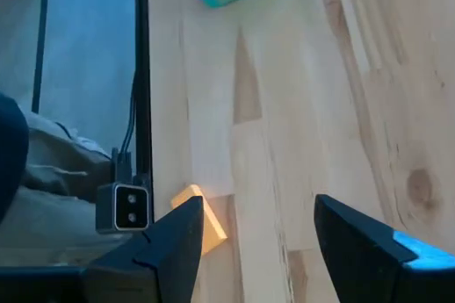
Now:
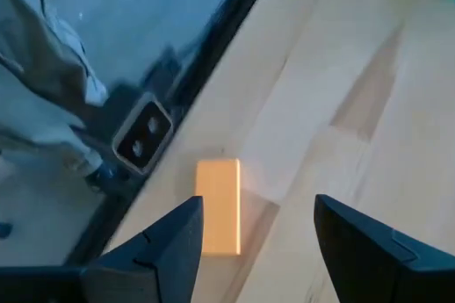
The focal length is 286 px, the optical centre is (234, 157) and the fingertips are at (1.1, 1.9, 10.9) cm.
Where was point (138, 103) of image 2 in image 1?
[113, 192]
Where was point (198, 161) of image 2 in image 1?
[171, 200]
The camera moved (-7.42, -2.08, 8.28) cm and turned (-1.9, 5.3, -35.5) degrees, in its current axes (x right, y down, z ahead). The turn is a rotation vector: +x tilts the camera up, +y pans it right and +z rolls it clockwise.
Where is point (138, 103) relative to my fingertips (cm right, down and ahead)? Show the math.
Same point in image 1: (113, 192)
Lens distortion: small
With the camera's turn undone = (113, 192) rotated by (1.9, -5.3, 35.5) degrees = (87, 96)
Shift in x = 87 - 138 = -51 px
Pixels from centre = 87 - 234 = -147 px
Depth = (focal length · move right - pixels from centre · move ahead) / shift = (286 · (-7.42) - (-147) · 8.28) / (-51) = (-2122.12 - (-1217.16)) / (-51) = -904.96 / (-51) = 17.7 cm
Right of the camera = (x - centre x) · depth / focal length = (138 - 234) · 17.7 / 286 = -5.9 cm
Down from the camera = (y - centre y) · depth / focal length = (103 - 157) · 17.7 / 286 = -3.3 cm
From the fingertips = (right, down, depth) - fingertips = (-5.9, -3.3, 17.7) - (1.1, 1.9, 10.9) = (-7.0, -5.2, 6.8) cm
Would closing now pinch that exact spot? no
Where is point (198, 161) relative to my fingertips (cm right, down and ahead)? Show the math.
Same point in image 1: (171, 200)
Lens distortion: small
With the camera's turn undone = (171, 200) rotated by (1.9, -5.3, 35.5) degrees = (134, 138)
Shift in x = 134 - 198 = -64 px
Pixels from centre = 134 - 234 = -100 px
Depth = (focal length · move right - pixels from centre · move ahead) / shift = (286 · (-7.42) - (-100) · 8.28) / (-64) = (-2122.12 - (-828)) / (-64) = -1294.12 / (-64) = 20.2 cm
Right of the camera = (x - centre x) · depth / focal length = (198 - 234) · 20.2 / 286 = -2.5 cm
Down from the camera = (y - centre y) · depth / focal length = (161 - 157) · 20.2 / 286 = 0.3 cm
From the fingertips = (right, down, depth) - fingertips = (-2.5, 0.3, 20.2) - (1.1, 1.9, 10.9) = (-3.6, -1.6, 9.3) cm
Would closing now pinch that exact spot? no
